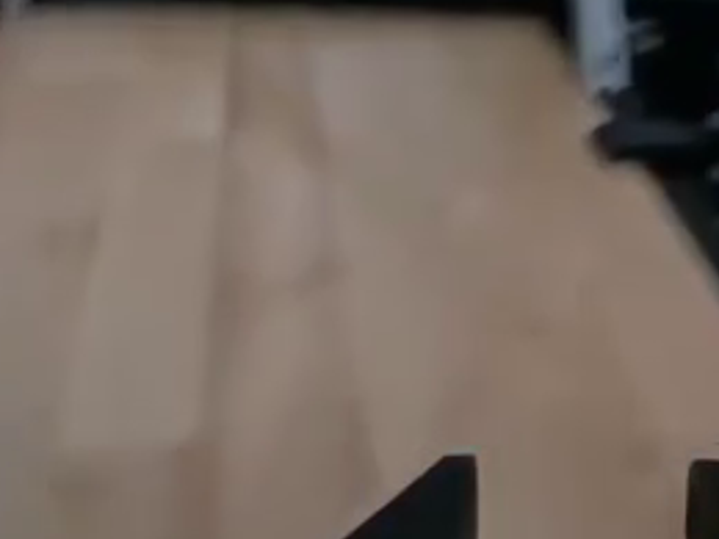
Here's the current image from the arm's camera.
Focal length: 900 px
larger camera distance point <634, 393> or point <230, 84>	point <230, 84>
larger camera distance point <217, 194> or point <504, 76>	point <504, 76>
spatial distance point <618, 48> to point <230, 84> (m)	0.211
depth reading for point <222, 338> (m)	0.317
